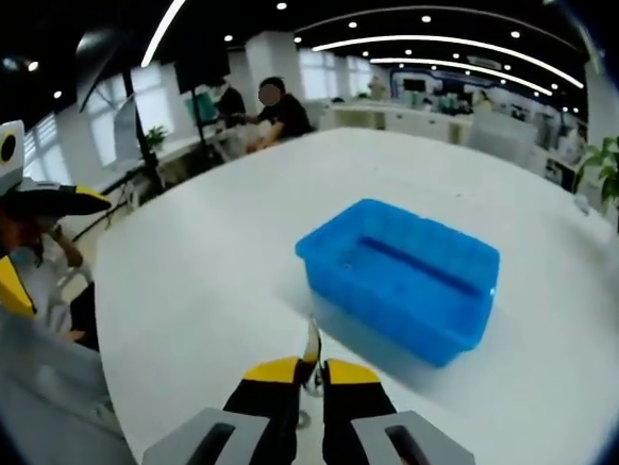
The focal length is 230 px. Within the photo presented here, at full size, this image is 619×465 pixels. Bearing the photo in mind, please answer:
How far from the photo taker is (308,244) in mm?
207

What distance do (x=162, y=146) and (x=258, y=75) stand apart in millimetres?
1773

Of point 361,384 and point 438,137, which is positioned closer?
point 361,384

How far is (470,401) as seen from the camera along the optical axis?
10.2 centimetres

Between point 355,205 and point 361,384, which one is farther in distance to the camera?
point 355,205

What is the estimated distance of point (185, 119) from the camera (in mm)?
3033

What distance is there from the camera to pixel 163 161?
156.7 cm

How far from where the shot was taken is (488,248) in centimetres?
16.7

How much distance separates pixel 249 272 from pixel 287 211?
0.479 ft

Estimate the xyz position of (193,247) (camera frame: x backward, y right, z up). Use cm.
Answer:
(-31.6, -18.1, -2.1)

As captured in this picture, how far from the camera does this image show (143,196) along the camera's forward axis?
157.4 centimetres

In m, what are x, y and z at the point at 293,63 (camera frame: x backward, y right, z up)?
(-2.897, -0.267, 2.759)

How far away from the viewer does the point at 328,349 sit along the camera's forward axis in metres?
0.169

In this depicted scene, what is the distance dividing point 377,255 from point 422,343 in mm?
128

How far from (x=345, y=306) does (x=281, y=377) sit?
12.6 centimetres

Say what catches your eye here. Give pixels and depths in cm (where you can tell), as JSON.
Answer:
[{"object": "tweezers", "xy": [310, 344]}, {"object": "container", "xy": [403, 275], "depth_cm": 22.3}]

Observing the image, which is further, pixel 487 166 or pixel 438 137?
pixel 438 137

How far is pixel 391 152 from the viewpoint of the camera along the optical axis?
24.81 inches
